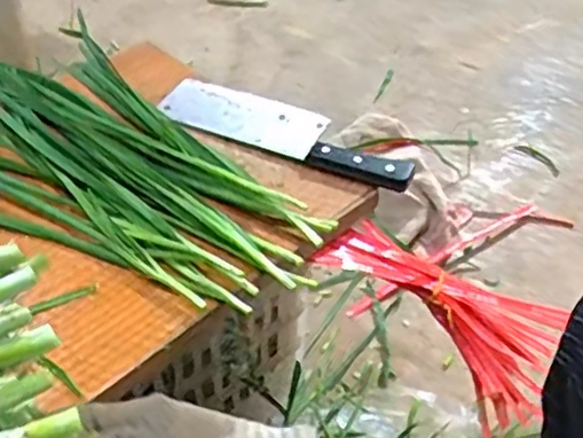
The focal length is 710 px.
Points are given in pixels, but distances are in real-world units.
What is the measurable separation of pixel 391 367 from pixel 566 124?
60.2 centimetres

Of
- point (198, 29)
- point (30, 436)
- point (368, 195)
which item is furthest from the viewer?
point (198, 29)

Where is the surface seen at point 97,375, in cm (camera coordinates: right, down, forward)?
(-13.9, 11.2, 50.6)

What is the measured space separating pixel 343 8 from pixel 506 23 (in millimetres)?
341

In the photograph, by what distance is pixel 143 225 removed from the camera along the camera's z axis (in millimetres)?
590

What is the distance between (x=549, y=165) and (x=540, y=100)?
17.3 centimetres

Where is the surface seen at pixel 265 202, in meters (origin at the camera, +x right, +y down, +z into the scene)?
(-0.022, -0.014, 0.601)

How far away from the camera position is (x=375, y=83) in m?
1.291

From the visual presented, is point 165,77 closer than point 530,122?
Yes

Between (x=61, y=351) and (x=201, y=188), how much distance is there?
184 mm

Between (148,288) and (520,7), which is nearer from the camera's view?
(148,288)

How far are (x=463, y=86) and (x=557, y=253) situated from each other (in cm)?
42.8

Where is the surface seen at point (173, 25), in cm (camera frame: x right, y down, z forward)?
(-25.2, -41.1, 150.3)

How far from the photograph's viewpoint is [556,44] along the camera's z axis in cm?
139.7

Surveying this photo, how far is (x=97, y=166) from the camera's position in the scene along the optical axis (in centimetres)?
64.3

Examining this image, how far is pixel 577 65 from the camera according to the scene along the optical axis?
133.6cm

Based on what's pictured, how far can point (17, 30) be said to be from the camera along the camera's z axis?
1182mm

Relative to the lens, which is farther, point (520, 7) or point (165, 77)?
point (520, 7)

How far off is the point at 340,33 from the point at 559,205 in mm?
567

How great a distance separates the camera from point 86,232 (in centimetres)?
58.9

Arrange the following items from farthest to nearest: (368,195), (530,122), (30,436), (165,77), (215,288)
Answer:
1. (530,122)
2. (165,77)
3. (368,195)
4. (215,288)
5. (30,436)

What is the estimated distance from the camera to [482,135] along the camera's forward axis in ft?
3.936

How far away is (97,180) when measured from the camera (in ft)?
2.066
